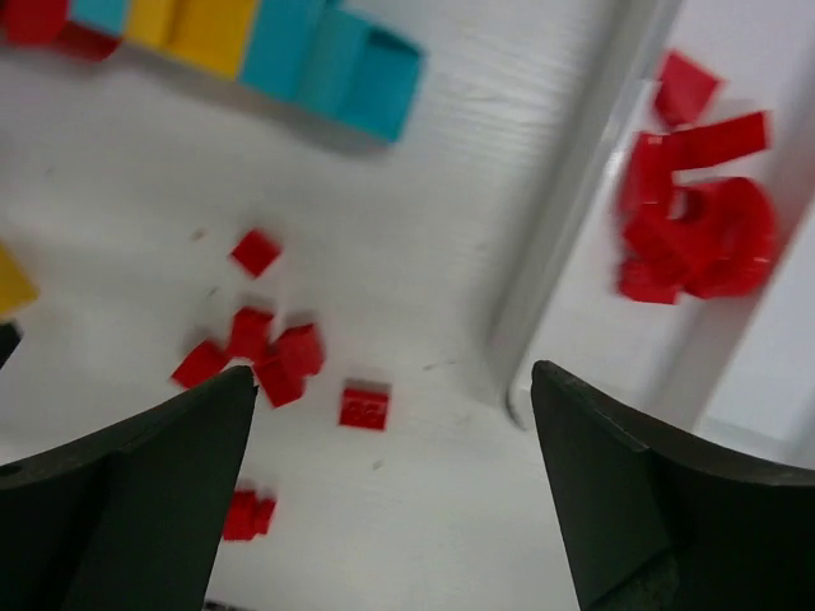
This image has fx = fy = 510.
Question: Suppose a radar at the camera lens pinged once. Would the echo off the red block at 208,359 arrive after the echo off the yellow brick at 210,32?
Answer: yes

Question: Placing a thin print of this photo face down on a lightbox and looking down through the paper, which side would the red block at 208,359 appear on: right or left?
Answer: right

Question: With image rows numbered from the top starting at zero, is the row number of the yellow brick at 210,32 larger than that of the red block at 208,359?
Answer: no

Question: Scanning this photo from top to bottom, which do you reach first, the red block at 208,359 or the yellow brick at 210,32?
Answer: the yellow brick

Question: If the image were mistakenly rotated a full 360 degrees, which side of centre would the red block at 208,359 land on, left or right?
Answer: left

